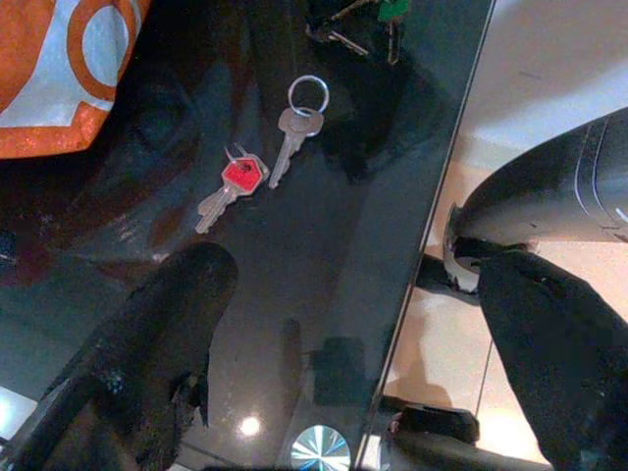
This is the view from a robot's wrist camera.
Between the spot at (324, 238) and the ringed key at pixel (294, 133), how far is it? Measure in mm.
67 millimeters

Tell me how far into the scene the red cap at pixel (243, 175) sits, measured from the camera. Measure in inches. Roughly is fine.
9 inches

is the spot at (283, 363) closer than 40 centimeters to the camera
yes

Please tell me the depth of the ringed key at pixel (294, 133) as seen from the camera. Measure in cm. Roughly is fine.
25 centimeters

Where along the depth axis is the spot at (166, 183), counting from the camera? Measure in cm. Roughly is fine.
25 centimeters

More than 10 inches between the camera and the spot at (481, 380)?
yes

